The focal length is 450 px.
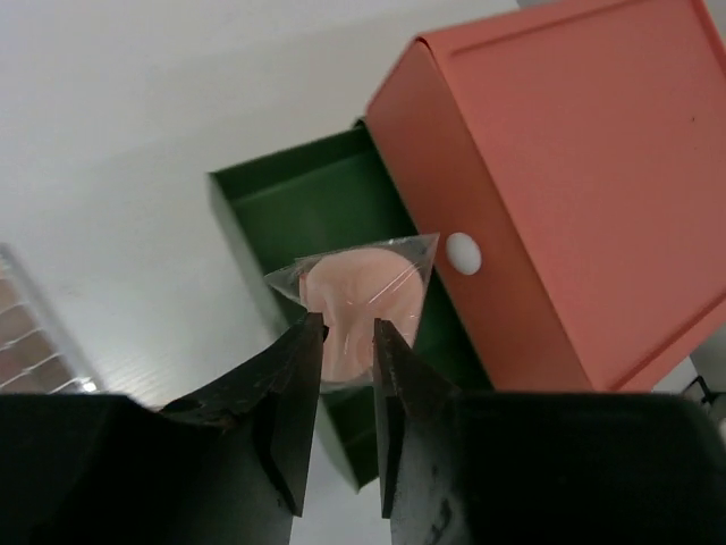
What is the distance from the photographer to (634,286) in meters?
0.21

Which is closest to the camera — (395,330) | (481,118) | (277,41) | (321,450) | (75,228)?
(395,330)

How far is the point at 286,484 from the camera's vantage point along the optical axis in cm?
9.6

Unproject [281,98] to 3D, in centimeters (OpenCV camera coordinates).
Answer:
(-7.2, -15.9, 39.5)

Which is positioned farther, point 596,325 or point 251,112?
point 251,112

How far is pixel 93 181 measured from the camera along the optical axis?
1.082ft

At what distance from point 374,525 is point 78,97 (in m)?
0.41

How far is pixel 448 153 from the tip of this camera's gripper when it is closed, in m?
0.10

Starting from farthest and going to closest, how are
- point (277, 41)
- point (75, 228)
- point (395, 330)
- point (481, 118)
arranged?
point (277, 41) > point (75, 228) > point (481, 118) > point (395, 330)

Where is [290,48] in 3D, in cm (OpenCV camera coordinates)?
(-6.6, -21.0, 40.6)

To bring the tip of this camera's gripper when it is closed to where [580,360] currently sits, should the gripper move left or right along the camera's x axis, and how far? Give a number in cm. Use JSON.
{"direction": "right", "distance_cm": 10.0}

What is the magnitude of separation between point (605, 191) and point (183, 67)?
13.24 inches

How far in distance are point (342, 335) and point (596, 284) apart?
0.12 m

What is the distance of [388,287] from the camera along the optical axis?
0.17 m

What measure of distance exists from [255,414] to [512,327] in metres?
0.18

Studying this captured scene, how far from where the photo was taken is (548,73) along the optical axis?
21.0 centimetres

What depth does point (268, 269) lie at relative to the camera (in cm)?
28.8

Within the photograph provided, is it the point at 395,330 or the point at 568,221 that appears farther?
the point at 568,221

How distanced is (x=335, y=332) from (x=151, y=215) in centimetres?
24.3

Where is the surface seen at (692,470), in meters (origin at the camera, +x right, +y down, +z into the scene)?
(0.023, 0.013, 0.031)

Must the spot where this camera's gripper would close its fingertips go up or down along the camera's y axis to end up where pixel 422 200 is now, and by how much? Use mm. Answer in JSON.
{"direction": "up", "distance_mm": 58}

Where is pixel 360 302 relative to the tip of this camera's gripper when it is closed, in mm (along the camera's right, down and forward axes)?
(5, -7, 18)

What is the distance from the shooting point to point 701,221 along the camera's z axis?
0.771 ft

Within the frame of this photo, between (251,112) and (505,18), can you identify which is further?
(251,112)

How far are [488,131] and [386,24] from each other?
0.32m

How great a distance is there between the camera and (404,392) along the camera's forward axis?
8.3 cm

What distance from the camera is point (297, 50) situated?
408mm
